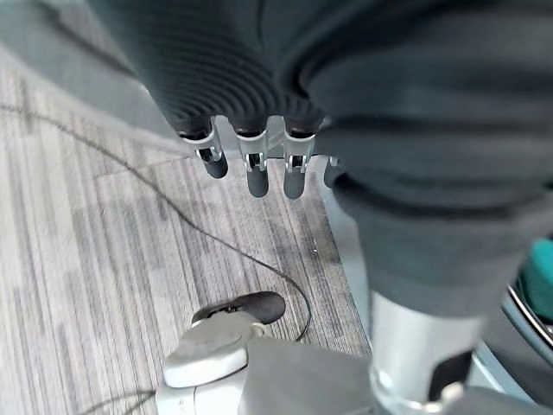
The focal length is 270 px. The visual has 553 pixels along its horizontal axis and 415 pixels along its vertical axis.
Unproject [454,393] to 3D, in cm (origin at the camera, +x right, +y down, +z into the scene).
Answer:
(7.2, 7.1, 11.3)

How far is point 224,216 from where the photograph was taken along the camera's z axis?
22.84 inches

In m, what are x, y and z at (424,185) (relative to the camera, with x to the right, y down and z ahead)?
(0.033, -0.009, 0.062)

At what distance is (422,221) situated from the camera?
0.218 feet

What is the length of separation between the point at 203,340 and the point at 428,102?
1.025 ft

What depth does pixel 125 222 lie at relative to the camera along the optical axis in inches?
21.98

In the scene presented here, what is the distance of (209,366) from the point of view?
25.1cm

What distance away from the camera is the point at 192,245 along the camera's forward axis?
0.56m

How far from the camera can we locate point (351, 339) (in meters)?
0.57

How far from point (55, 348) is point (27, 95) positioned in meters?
0.53

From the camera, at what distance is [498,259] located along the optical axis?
0.228ft

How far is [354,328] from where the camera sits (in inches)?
22.52

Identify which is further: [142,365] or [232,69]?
[142,365]

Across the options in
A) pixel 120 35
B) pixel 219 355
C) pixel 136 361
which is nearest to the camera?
pixel 120 35

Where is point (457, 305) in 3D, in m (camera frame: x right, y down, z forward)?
(0.052, 0.024, 0.080)

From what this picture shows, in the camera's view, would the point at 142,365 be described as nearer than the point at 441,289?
No

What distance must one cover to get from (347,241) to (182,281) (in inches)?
14.17

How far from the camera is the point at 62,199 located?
55.3cm

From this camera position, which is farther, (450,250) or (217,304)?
(217,304)

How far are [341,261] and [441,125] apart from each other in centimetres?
55.9

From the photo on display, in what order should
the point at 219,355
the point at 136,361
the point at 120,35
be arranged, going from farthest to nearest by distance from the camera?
the point at 136,361 → the point at 219,355 → the point at 120,35

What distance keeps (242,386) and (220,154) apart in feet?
0.64
